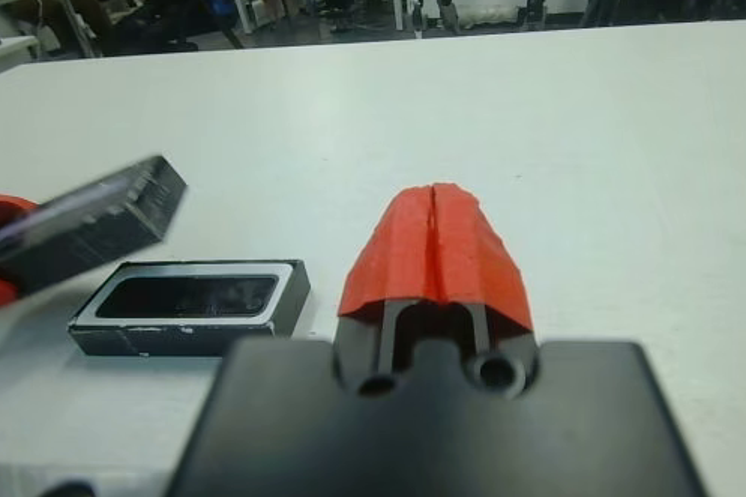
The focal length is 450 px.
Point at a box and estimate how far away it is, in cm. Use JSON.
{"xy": [192, 307], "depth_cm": 21.8}
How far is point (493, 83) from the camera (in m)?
0.481
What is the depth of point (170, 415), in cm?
19.5
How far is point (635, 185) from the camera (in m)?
0.309
